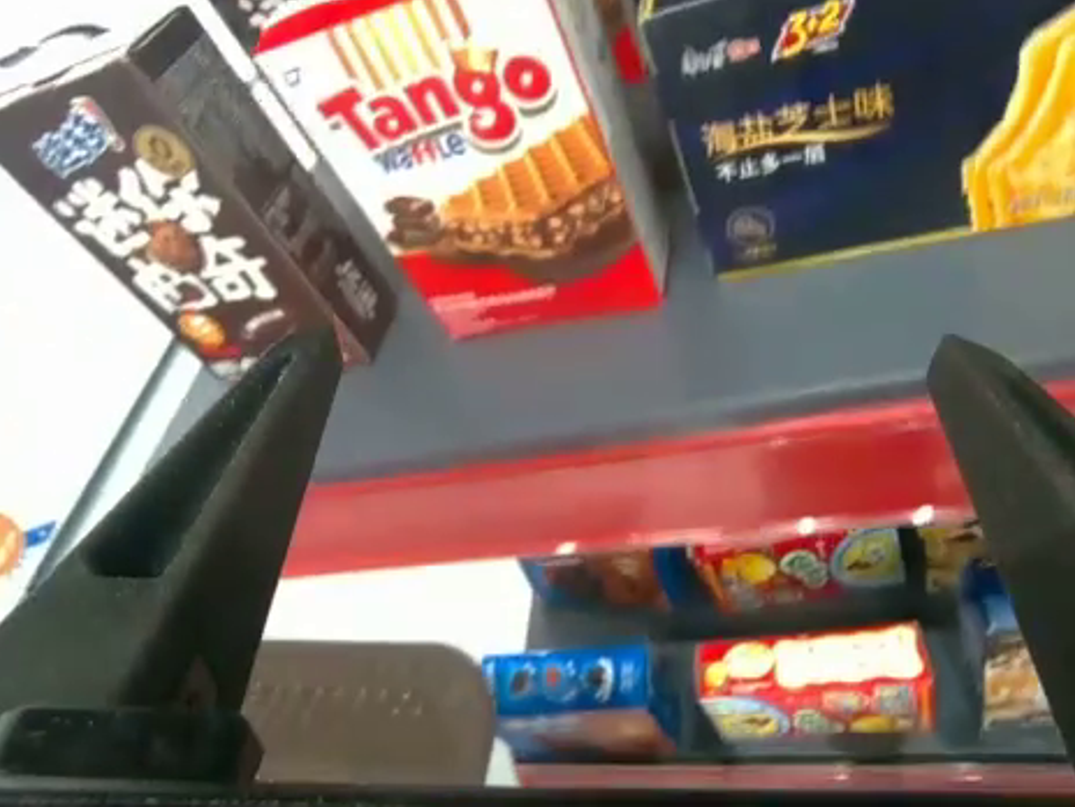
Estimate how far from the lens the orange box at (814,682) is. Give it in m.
0.508 m

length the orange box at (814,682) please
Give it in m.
0.152 m

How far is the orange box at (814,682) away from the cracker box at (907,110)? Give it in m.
0.396 m

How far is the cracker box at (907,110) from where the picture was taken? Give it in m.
0.233 m

